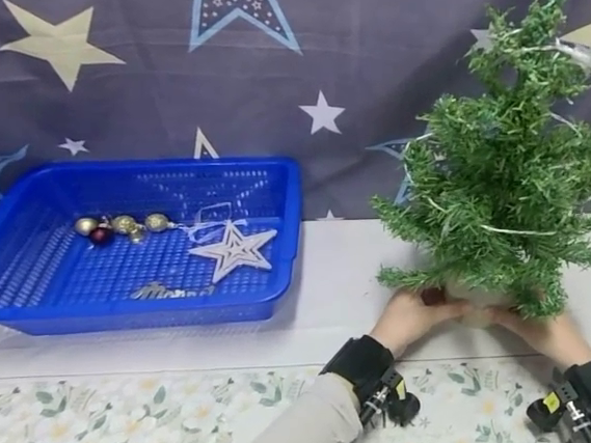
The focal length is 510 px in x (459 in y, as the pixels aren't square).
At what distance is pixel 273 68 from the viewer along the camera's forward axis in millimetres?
639

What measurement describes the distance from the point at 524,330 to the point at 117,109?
0.588 meters

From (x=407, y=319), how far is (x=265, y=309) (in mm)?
196

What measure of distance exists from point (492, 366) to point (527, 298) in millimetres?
136

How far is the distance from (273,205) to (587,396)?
50.8cm

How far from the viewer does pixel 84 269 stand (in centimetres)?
77.0

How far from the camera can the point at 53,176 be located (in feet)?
2.567

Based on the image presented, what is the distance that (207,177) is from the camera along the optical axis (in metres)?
0.774

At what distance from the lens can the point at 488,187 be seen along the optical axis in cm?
46.8

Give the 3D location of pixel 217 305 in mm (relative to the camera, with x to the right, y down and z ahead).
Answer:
(-92, 118, 685)

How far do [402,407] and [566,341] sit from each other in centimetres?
18.8

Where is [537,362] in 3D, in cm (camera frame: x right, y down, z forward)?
(27.9, 18.7, 54.8)

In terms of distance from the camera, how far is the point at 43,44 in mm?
634

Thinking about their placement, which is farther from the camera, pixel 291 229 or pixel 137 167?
pixel 137 167

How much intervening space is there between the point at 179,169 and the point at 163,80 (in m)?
0.140

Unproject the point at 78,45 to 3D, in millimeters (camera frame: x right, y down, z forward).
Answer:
(-223, -211, 635)

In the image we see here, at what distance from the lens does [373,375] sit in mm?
503

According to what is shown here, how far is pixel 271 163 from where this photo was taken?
0.736 meters

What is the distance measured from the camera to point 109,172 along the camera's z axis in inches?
31.18
